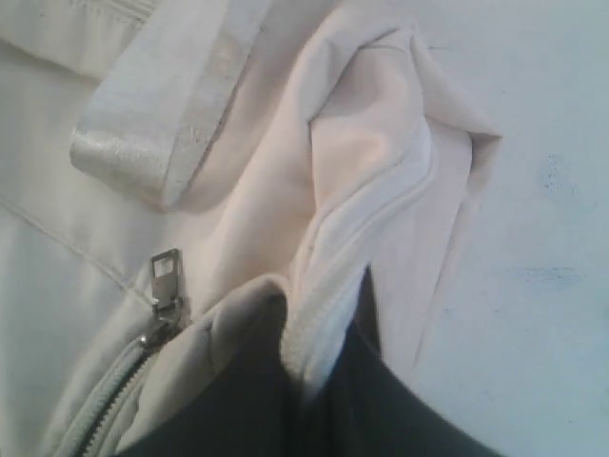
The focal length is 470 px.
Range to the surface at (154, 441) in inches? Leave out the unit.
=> 2.4
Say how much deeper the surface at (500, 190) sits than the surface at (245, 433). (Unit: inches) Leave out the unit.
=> 7.2
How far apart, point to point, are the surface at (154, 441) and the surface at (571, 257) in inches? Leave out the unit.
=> 9.2
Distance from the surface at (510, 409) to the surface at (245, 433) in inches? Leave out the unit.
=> 9.4
